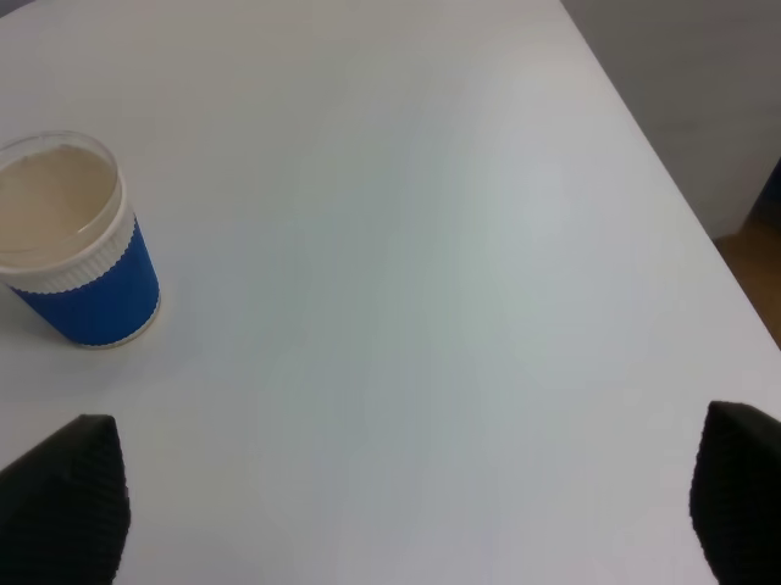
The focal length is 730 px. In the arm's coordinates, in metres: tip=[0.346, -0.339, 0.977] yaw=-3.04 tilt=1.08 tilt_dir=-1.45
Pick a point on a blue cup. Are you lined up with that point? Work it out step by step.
Blue cup: at (77, 244)
Going straight down, the gripper lands: below the image
Error right in the image ≈ -0.150 m
Error up in the image ≈ 0.179 m
Image right, in the arm's axes = (cos(yaw), sin(yaw)) = (cos(-3.04), sin(-3.04)) = (-0.995, -0.101)
Image up, in the arm's axes = (-sin(yaw), cos(yaw)) = (0.101, -0.995)
Move = error right * image right + error up * image up = -0.150 * (-0.995, -0.101) + 0.179 * (0.101, -0.995) = (0.167, -0.163) m
New position = tip + move = (0.346, -0.339) + (0.167, -0.163) = (0.513, -0.502) m
Distance to move = sqrt(0.167^2 + (-0.163)^2) = 0.233 m
Lined up (within 0.02 m)? 0.233 >= 0.02, so no
